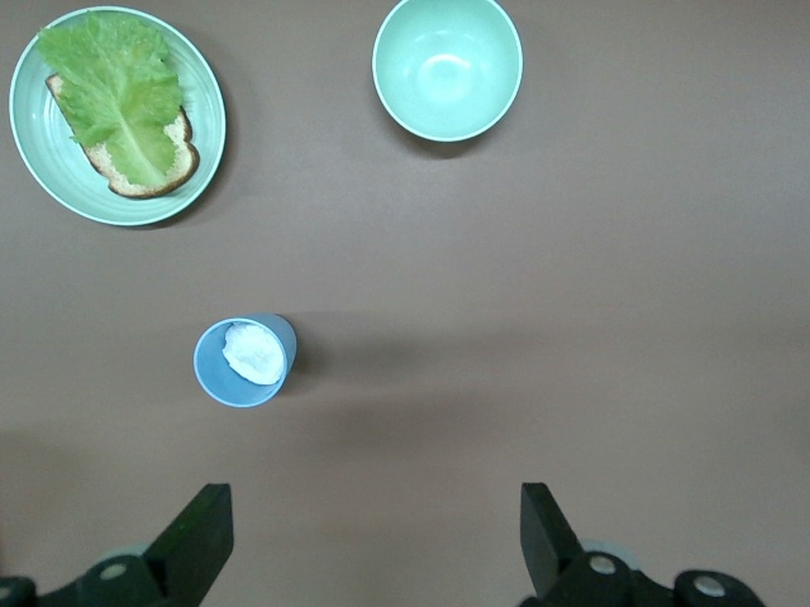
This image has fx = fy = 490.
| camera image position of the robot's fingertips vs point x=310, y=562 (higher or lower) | higher |
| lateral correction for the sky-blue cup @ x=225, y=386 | left |
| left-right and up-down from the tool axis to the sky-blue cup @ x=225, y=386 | left 6.3in and down 1.4in |
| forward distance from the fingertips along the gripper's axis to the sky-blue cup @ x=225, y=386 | 11.3in |
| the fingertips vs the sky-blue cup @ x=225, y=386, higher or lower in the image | lower |
